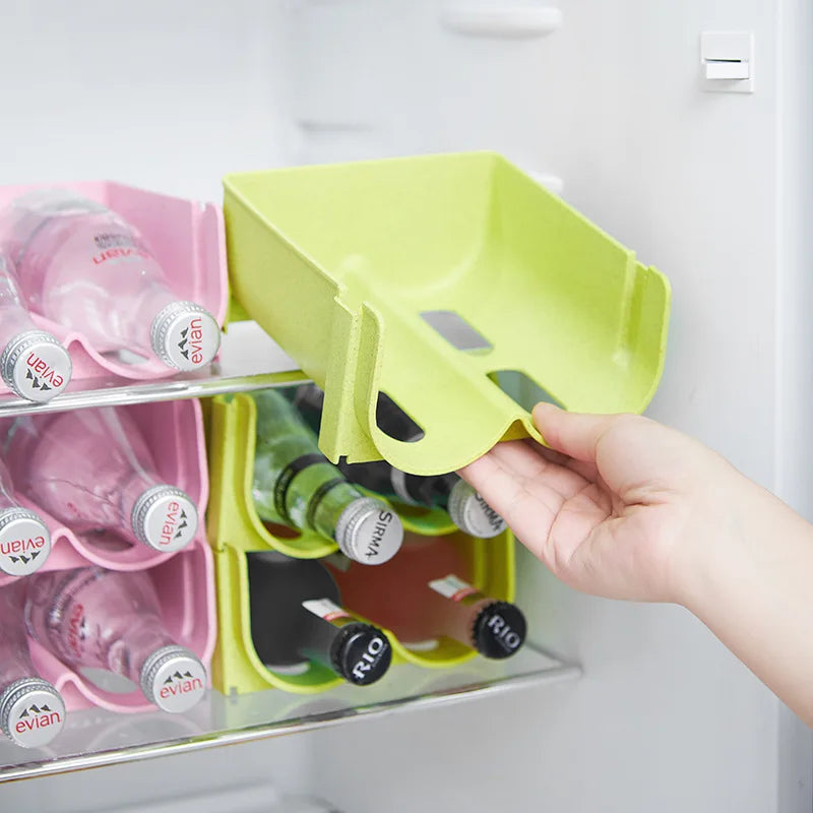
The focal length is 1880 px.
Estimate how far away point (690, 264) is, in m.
0.75
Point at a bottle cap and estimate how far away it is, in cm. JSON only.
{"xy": [185, 335], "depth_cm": 71.7}
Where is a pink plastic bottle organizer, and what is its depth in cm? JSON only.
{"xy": [178, 620], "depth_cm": 80.5}
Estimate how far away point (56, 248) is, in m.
0.77
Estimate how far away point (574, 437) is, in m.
0.73
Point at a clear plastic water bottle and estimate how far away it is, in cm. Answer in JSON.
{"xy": [113, 632], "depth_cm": 78.0}
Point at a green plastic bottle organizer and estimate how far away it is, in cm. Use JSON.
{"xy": [431, 287], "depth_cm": 82.9}
